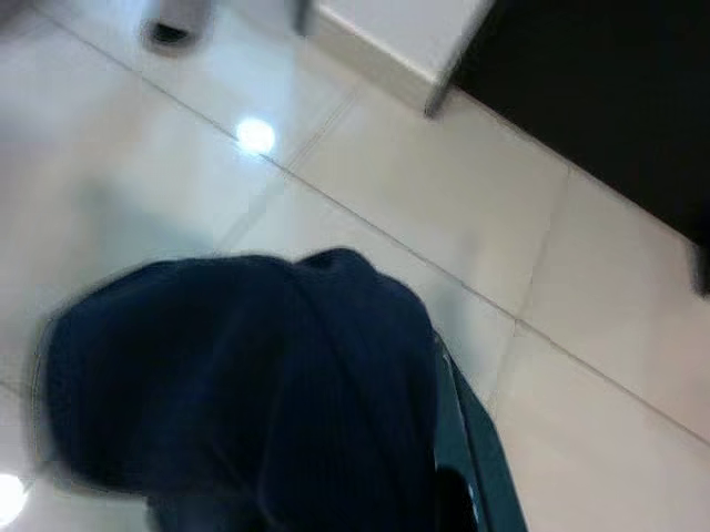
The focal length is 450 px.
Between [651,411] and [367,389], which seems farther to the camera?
[651,411]

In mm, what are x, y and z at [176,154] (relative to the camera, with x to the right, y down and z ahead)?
(-369, -227, 931)

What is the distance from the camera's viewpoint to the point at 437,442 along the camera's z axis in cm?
6.8

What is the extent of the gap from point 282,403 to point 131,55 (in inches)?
45.87

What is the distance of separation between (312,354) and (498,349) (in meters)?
0.922

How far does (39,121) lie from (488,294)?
972 millimetres

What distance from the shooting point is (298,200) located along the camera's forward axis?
0.960 meters

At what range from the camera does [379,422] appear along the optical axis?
0.215ft

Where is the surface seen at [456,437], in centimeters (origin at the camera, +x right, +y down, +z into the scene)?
(1.6, 2.7, 7.1)

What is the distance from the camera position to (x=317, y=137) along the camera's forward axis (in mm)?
1041

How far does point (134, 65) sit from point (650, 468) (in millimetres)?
1364

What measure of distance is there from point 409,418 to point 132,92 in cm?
109.4

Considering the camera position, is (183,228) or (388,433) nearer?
(388,433)

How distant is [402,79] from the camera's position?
1080 millimetres

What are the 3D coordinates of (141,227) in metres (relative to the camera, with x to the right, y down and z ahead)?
(-0.406, -0.071, 0.855)

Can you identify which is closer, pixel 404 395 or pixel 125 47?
pixel 404 395

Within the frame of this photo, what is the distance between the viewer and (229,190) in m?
0.929

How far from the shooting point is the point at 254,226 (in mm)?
910

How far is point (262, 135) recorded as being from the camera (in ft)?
3.297

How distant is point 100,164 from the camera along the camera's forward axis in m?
0.883
